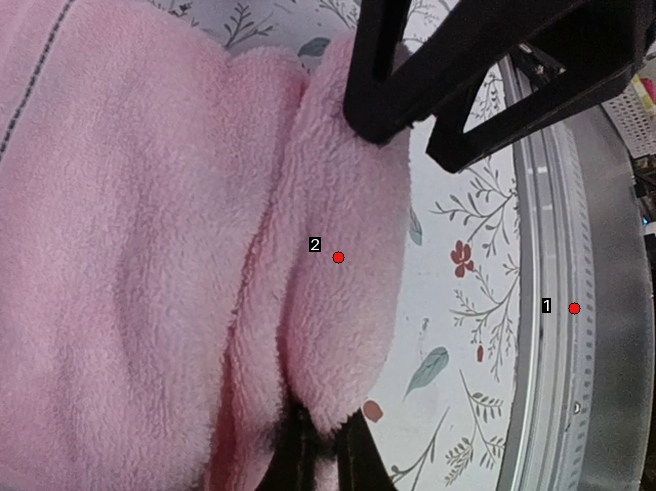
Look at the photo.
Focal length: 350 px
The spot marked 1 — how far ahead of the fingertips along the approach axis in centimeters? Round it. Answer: 12 centimeters
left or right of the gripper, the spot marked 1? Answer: right
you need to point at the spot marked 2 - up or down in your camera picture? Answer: up
